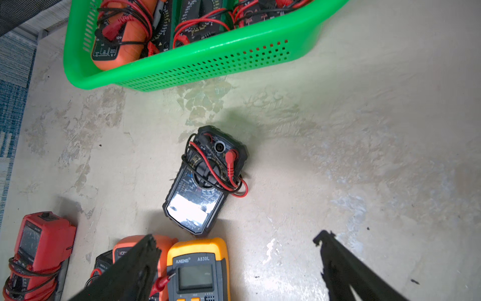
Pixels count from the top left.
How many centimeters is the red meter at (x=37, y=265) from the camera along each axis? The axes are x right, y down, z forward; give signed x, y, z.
(-32.9, 17.8, 27.7)
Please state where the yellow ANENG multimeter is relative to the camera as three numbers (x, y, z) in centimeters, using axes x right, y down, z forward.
(-4.6, 12.0, 19.5)
